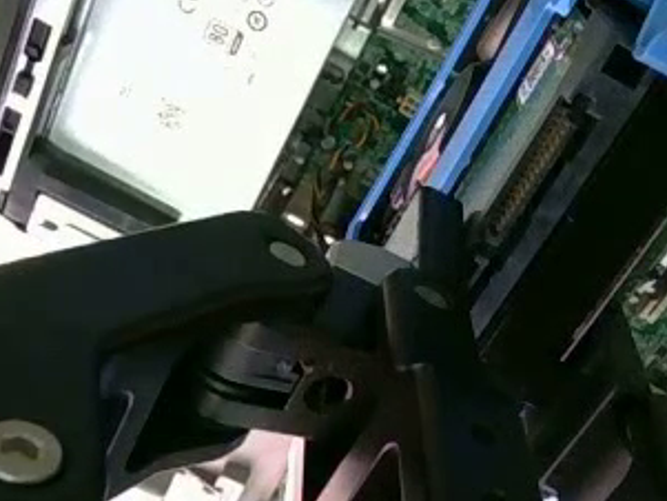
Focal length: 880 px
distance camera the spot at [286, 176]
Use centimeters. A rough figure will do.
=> About 47 cm
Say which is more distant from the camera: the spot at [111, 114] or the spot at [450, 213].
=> The spot at [111, 114]
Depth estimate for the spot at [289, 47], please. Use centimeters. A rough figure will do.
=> About 31 cm
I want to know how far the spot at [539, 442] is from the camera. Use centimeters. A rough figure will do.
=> About 13 cm
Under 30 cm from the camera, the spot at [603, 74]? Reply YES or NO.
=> YES
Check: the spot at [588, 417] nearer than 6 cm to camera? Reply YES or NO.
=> NO
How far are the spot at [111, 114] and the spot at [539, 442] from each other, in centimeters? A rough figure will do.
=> About 24 cm
